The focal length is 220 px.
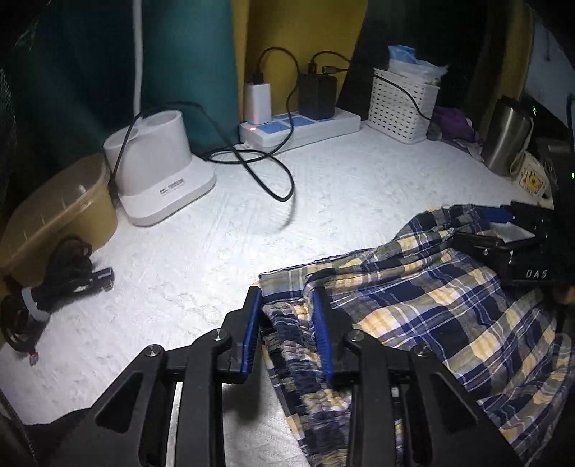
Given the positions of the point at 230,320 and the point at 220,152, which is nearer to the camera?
the point at 230,320

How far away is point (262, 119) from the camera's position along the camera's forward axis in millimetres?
261

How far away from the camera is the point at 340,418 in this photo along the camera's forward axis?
0.079 metres

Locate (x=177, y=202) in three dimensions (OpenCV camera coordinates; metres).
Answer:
(-0.099, -0.032, 0.183)

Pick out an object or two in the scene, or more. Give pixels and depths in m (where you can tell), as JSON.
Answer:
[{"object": "steel tumbler", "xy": [507, 144]}, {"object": "mug", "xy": [532, 176]}, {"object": "looping black cable", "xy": [266, 172]}, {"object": "white textured cover", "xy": [341, 201], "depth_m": 0.203}, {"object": "power strip", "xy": [298, 126], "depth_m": 0.261}, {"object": "tan box", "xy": [54, 223]}]

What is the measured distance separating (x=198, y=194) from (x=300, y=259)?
117 millimetres

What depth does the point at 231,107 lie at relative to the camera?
0.223 m

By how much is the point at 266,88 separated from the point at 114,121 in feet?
0.617

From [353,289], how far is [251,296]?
6.6 centimetres

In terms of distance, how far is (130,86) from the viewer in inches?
5.43

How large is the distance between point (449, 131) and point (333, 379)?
510 millimetres

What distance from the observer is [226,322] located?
0.090 m

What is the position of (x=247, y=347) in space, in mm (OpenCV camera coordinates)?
(-15, 42, 76)

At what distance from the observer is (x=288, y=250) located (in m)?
0.164

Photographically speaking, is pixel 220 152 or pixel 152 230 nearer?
pixel 152 230

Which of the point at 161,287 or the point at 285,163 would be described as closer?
the point at 161,287

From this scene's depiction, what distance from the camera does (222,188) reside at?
21.1 cm

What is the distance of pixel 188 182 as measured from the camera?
19.9 cm
